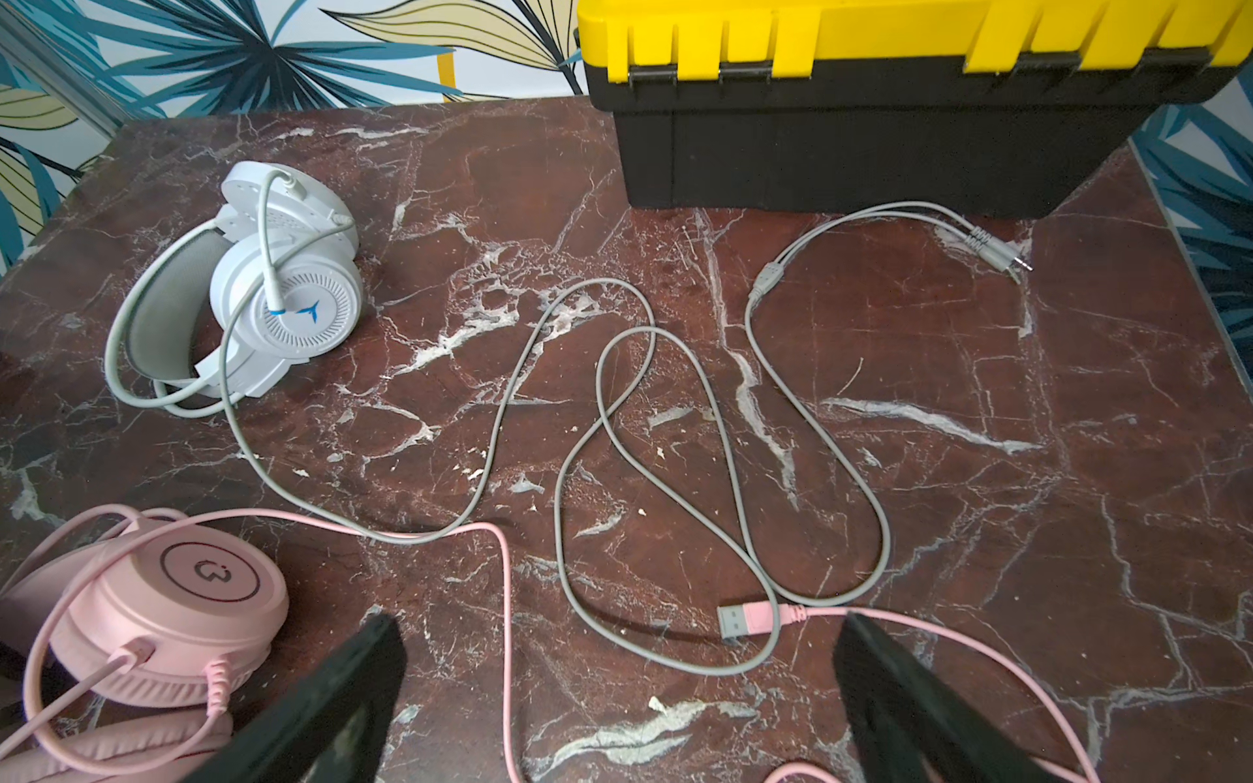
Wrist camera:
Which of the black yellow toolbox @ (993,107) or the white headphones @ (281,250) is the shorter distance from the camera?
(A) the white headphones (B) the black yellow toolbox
B

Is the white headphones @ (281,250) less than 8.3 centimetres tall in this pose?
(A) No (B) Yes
A

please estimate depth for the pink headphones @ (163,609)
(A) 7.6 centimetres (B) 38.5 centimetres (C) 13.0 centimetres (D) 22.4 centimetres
D

